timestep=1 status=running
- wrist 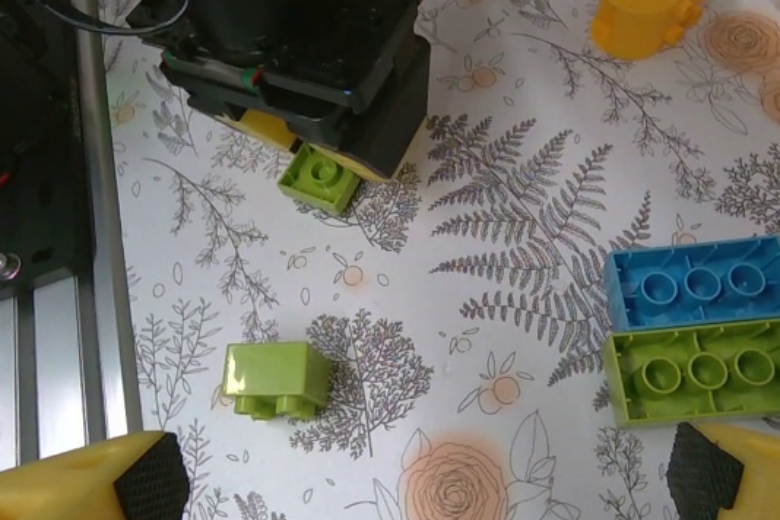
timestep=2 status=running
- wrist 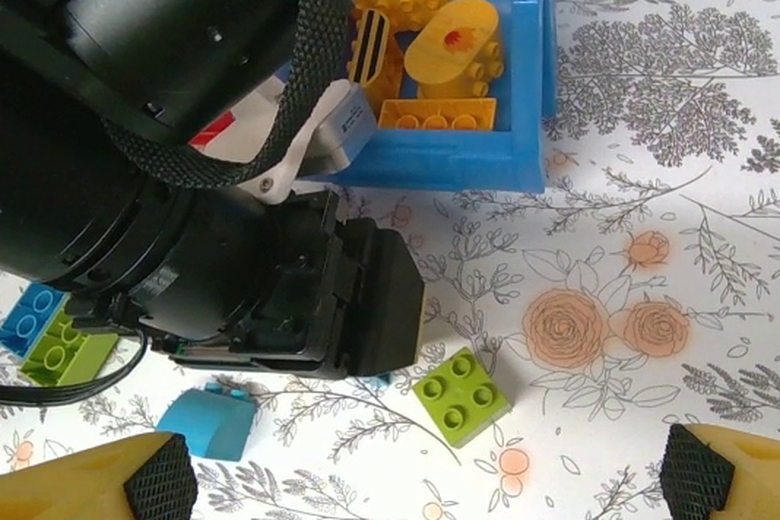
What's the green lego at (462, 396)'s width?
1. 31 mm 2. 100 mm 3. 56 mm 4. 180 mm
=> 1.
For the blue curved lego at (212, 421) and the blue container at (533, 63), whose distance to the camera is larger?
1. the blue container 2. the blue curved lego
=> 2.
